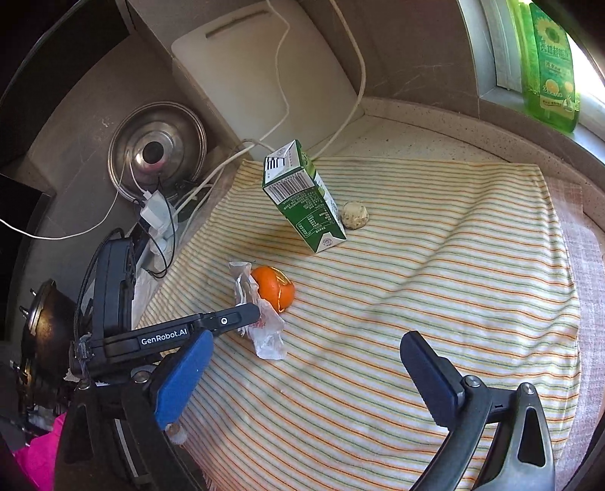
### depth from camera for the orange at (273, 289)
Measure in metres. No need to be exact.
Estimated at 0.21 metres.

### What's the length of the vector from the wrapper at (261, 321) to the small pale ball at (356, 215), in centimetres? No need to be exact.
Close to 15 centimetres.

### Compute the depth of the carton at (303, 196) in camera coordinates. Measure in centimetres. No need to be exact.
21 centimetres, roughly.

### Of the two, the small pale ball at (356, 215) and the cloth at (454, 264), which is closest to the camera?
The cloth, I think.

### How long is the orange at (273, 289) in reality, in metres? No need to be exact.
Around 0.05 metres long.

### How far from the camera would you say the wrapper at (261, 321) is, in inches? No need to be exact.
The depth is 8 inches.

